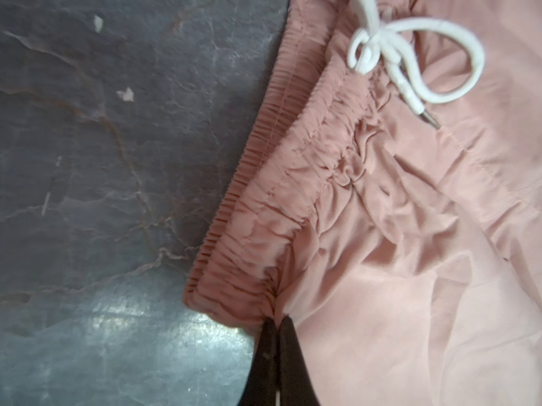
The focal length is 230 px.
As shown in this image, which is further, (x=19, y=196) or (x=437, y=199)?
(x=437, y=199)

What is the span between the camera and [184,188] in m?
0.12

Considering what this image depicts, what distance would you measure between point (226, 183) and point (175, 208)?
0.03 m

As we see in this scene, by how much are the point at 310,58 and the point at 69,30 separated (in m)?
0.11

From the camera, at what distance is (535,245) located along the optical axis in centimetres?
17.4

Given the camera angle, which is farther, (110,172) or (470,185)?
(470,185)

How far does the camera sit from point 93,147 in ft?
0.35

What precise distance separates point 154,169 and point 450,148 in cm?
17.6

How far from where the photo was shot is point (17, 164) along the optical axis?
99mm

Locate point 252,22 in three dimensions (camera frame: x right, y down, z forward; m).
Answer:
(-0.009, -0.090, 0.122)

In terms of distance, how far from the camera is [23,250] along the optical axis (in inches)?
4.01

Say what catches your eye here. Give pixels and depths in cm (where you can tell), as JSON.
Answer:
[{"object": "white drawstring", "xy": [371, 42], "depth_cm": 12.1}, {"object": "waistband", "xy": [271, 217]}]

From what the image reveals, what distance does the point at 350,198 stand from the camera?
0.13m

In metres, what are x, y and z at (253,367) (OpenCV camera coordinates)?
(-0.005, 0.047, 0.070)

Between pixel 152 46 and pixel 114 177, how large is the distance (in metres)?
0.06

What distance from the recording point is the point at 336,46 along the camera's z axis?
0.13m

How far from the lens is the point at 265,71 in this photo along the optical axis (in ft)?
0.41

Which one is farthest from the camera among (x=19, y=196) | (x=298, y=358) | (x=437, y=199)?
(x=437, y=199)
